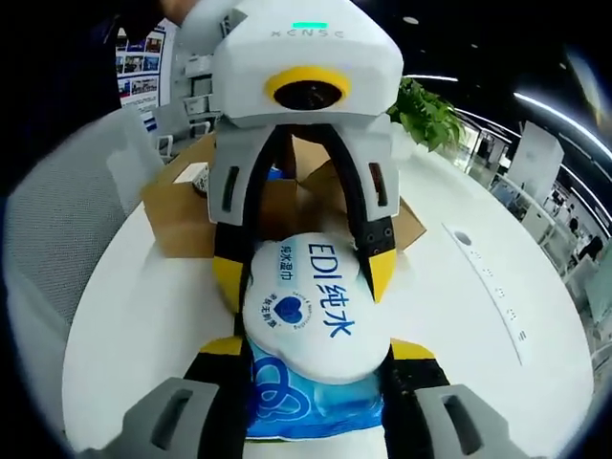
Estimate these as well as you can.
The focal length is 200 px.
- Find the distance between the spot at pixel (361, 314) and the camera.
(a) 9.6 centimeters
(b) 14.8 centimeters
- (a) 9.6 centimeters
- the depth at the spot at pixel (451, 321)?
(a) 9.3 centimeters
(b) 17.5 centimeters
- (b) 17.5 centimeters
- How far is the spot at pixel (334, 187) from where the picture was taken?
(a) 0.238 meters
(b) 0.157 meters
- (b) 0.157 meters
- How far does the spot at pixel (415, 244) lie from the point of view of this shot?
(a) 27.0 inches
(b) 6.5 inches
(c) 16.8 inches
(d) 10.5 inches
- (d) 10.5 inches
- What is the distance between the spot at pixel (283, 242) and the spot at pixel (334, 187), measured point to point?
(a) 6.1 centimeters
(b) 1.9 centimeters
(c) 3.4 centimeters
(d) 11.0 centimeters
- (a) 6.1 centimeters
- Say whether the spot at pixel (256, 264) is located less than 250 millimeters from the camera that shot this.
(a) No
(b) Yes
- (b) Yes
